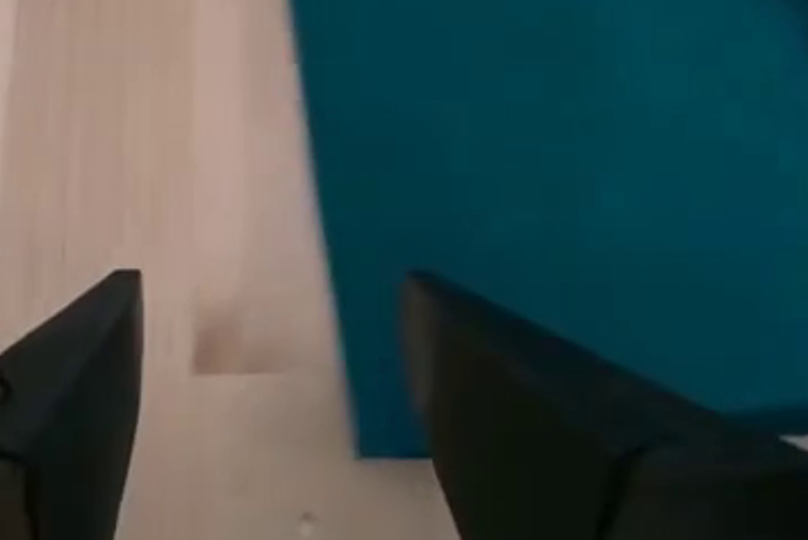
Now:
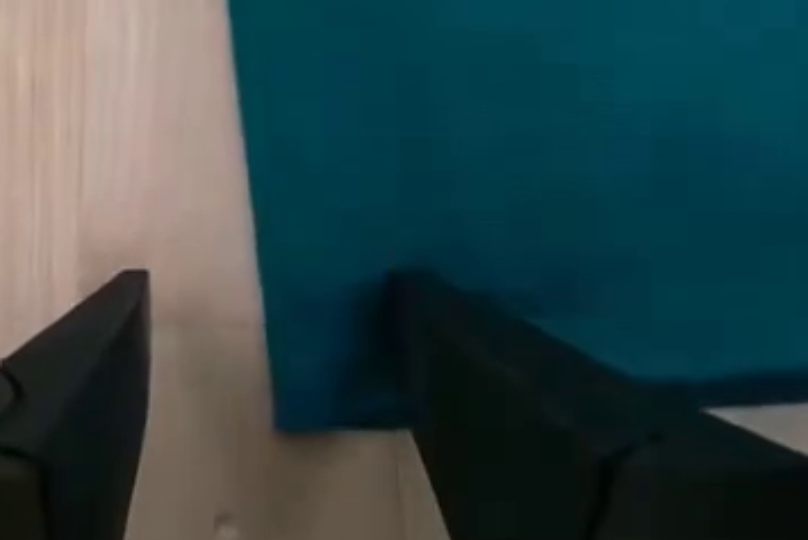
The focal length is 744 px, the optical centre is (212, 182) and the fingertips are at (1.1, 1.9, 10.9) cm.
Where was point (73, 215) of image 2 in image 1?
[188, 285]
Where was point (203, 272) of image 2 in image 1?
[292, 330]
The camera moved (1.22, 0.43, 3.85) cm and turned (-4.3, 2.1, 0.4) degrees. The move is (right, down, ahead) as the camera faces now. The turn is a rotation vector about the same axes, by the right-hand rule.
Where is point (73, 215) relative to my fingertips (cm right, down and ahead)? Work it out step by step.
In image 1: (188, 285)
Lens distortion: small
With the camera's turn undone = (188, 285) rotated by (4.3, -2.1, -0.4) degrees = (161, 229)
Disparity in x = 161 - 73 = 88 px
Pixels from centre = 161 - 212 = -51 px
Depth = (focal length * move right - pixels from centre * move ahead) / disparity = (744 * 1.22 - (-51) * 3.85) / 88 = (907.68 - (-196.35)) / 88 = 1104.03 / 88 = 12.5 cm
Right of the camera = (x - centre x) * depth / focal length = (73 - 212) * 12.5 / 744 = -2.3 cm
Down from the camera = (y - centre y) * depth / focal length = (215 - 182) * 12.5 / 744 = 0.6 cm
From the fingertips = (right, down, depth) - fingertips = (-2.3, 0.6, 12.5) - (1.1, 1.9, 10.9) = (-3.4, -1.3, 1.6) cm
If I closed now, would that point be between the fingertips? no
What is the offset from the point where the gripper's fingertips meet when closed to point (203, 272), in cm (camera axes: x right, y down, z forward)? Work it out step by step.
In image 1: (292, 330)
Lens distortion: small
With the camera's turn undone = (292, 330) rotated by (4.3, -2.1, -0.4) degrees = (265, 272)
Disparity in x = 265 - 203 = 62 px
Pixels from centre = 265 - 212 = 53 px
Depth = (focal length * move right - pixels from centre * move ahead) / disparity = (744 * 1.22 - 53 * 3.85) / 62 = (907.68 - 204.05) / 62 = 703.63 / 62 = 11.3 cm
Right of the camera = (x - centre x) * depth / focal length = (203 - 212) * 11.3 / 744 = -0.1 cm
Down from the camera = (y - centre y) * depth / focal length = (272 - 182) * 11.3 / 744 = 1.4 cm
From the fingertips = (right, down, depth) - fingertips = (-0.1, 1.4, 11.3) - (1.1, 1.9, 10.9) = (-1.2, -0.5, 0.4) cm
If I closed now, would that point be between the fingertips? maybe
